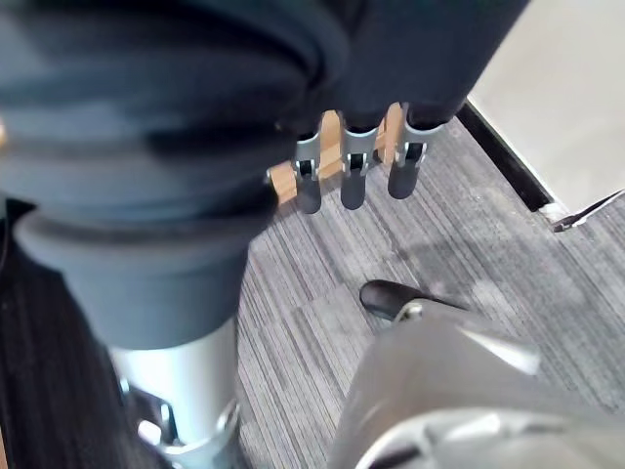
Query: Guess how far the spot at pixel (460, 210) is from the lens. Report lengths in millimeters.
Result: 596 millimeters
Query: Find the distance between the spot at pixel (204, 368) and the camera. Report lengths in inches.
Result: 4 inches
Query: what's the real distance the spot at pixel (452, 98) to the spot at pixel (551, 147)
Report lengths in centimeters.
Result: 59 centimeters
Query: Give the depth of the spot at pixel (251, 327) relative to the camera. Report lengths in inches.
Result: 25 inches
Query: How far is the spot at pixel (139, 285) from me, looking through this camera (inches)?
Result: 3 inches
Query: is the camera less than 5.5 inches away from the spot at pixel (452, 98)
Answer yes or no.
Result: yes
